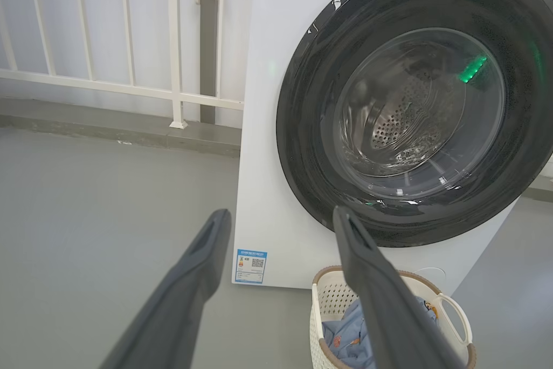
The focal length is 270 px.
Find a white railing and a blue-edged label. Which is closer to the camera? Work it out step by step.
White railing: pixel (174, 94), depth ≈ 107.3 cm
Blue-edged label: pixel (250, 262), depth ≈ 57.0 cm
Compare the depths: 57.0 < 107.3
Closer to the camera: blue-edged label
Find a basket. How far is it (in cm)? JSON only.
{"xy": [334, 295], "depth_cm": 57.7}
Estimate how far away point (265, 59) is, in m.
0.38
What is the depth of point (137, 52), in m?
1.05
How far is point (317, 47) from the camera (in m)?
0.35
